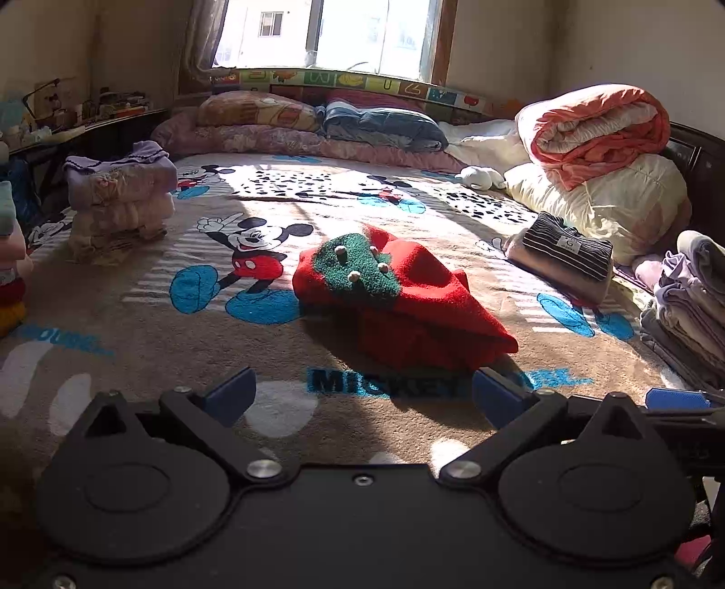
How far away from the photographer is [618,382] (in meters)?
0.367

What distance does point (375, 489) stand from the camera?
0.187 ft

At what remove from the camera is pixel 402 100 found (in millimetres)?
1608

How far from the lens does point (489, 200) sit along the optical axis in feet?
3.473

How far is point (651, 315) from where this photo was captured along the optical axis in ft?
1.460

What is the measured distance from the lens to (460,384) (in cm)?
35.4

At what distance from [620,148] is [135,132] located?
2.093 m

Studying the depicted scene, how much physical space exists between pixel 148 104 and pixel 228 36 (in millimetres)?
582

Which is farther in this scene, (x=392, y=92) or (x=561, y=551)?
(x=392, y=92)

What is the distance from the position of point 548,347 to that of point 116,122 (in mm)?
1833

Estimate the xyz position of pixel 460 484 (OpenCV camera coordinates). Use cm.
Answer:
(1.9, 3.7, 5.6)

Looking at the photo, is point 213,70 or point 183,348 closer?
point 183,348

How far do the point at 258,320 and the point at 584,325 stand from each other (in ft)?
1.661

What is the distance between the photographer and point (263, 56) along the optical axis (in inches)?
58.27

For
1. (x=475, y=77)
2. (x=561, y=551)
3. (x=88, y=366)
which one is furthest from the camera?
(x=475, y=77)

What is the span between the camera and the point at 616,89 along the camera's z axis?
0.726 metres

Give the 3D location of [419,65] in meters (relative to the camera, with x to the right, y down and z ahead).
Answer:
(0.319, -1.319, 1.620)

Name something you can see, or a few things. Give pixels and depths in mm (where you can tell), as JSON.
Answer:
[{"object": "garment", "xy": [399, 295], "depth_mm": 359}, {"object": "bed", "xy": [135, 344], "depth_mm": 323}, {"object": "window", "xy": [326, 32]}]
